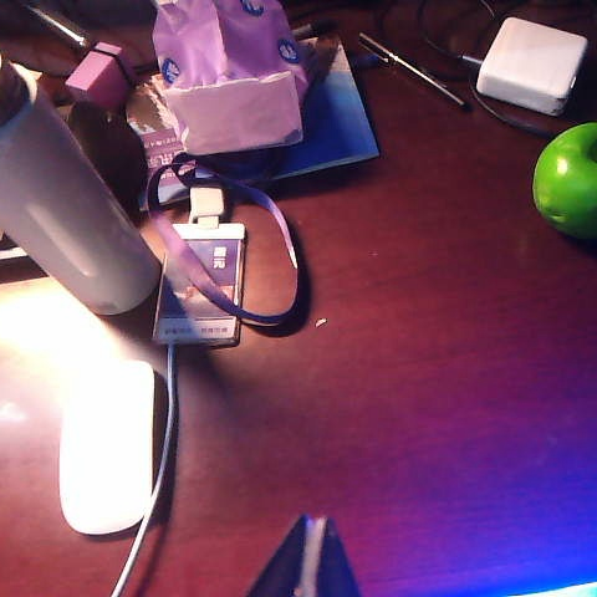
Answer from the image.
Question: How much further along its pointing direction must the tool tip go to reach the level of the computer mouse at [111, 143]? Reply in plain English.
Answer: To be level with the computer mouse at [111, 143], the gripper must still advance 0.398 meters.

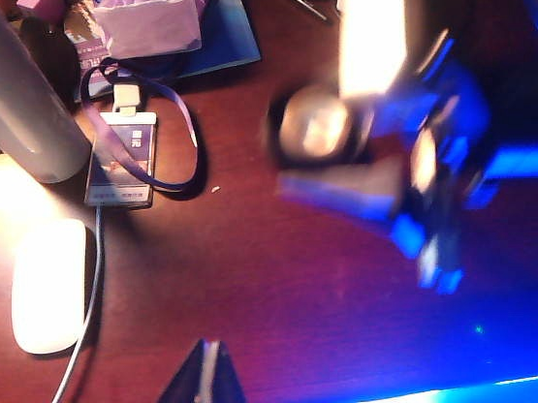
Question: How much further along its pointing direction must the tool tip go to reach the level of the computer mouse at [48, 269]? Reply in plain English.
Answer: To be level with the computer mouse at [48, 269], the gripper must still advance 0.221 meters.

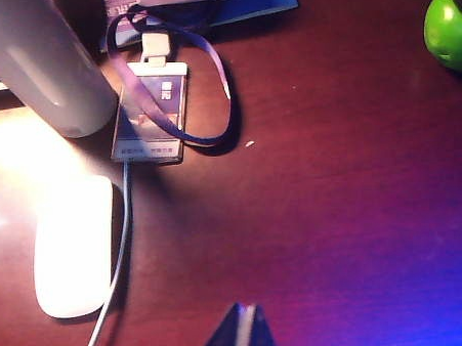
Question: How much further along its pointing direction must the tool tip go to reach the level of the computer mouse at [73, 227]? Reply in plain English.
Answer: To be level with the computer mouse at [73, 227], the gripper must still advance 0.223 meters.

